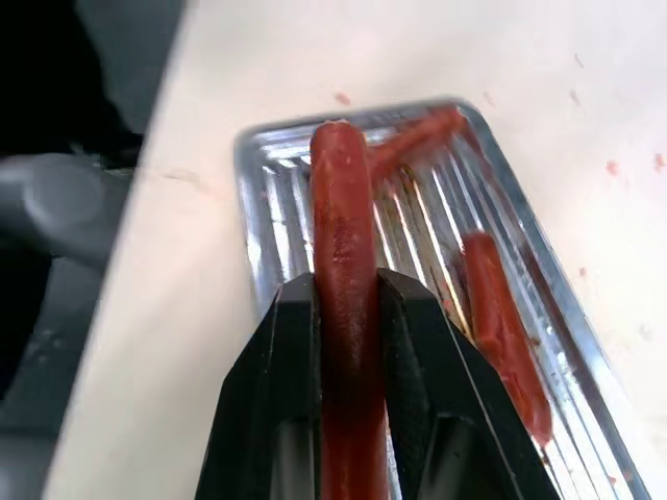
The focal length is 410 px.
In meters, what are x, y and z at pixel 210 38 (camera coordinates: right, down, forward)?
(-0.075, -0.133, 0.262)

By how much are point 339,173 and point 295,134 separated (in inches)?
5.20

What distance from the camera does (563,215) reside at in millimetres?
215

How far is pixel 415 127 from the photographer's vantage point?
211 millimetres

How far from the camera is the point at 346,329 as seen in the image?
84 mm

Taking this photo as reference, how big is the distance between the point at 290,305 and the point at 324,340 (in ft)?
0.040

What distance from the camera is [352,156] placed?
0.320 feet

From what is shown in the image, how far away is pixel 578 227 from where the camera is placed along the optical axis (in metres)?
0.213

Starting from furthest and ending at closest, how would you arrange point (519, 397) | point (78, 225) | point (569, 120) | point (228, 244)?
point (78, 225), point (569, 120), point (228, 244), point (519, 397)

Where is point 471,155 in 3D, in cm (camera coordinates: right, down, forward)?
(7.6, -4.9, 21.8)

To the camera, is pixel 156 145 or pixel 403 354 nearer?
pixel 403 354

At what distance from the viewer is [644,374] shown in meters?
0.179

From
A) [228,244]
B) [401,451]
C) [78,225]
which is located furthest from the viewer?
[78,225]

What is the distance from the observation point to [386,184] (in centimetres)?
21.1

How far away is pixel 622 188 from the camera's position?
8.87 inches

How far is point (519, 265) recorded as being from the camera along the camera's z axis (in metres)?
0.190

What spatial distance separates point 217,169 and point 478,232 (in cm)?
13.2

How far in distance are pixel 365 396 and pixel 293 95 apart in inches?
7.84

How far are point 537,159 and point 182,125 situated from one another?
0.643 feet

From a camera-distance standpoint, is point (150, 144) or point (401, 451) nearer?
point (401, 451)

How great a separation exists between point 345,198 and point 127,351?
12.8cm

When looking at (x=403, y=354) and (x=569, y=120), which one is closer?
(x=403, y=354)

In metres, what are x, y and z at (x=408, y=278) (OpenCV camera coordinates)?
(0.017, 0.007, 0.089)
